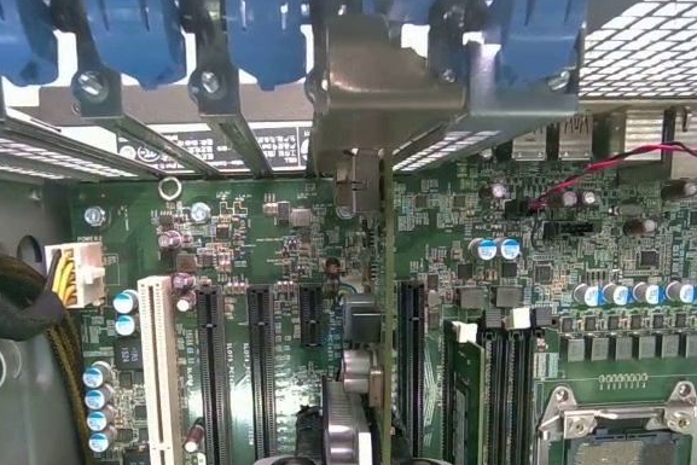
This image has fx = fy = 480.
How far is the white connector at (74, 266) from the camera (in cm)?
17.2
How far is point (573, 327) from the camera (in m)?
0.202
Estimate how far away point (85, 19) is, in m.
0.076
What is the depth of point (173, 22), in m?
0.071
